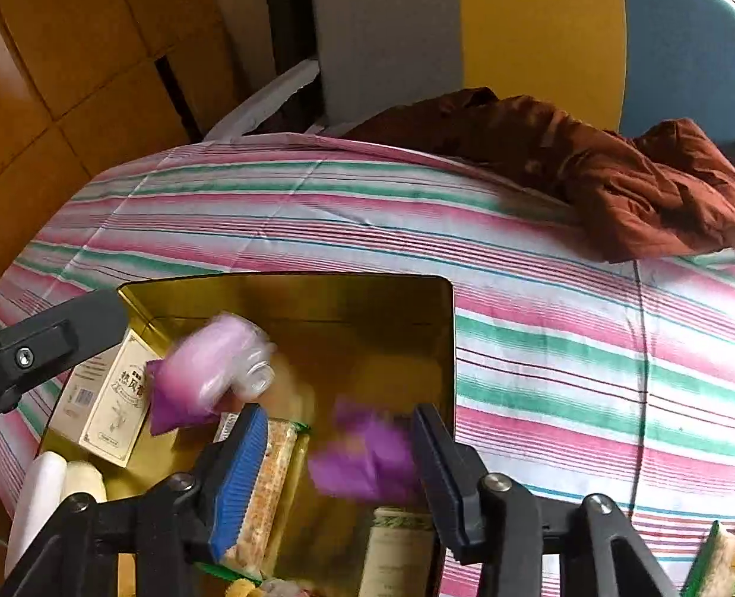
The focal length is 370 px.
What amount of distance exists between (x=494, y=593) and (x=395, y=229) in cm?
29.8

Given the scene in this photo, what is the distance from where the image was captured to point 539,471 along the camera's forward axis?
0.179m

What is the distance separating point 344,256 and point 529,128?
22.9 cm

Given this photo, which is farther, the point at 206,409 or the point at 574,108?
the point at 574,108

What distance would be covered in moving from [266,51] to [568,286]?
4.414ft

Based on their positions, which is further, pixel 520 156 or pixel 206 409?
pixel 520 156

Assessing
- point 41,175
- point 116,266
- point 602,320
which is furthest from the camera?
point 41,175

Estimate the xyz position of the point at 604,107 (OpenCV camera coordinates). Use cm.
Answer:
(53.8, -42.9, 60.9)

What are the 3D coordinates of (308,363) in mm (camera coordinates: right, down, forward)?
(-41, 46, 251)

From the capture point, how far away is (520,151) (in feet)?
1.047

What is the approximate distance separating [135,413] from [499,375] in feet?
0.870

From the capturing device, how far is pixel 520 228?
0.988 ft

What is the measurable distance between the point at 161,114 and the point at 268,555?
1.199 metres

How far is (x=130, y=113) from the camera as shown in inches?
31.70

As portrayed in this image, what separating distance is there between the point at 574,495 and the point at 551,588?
0.187 ft

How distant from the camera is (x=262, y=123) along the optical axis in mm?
723

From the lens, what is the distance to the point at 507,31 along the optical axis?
597 millimetres

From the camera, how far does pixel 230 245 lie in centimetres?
35.0

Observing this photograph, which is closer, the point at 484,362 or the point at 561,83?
the point at 484,362

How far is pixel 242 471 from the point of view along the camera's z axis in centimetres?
8.6

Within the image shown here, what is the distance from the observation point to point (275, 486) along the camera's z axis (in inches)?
7.21

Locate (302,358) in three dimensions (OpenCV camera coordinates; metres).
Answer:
(-0.046, 0.043, 0.254)

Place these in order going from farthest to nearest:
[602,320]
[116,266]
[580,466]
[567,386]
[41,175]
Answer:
[41,175], [116,266], [602,320], [567,386], [580,466]
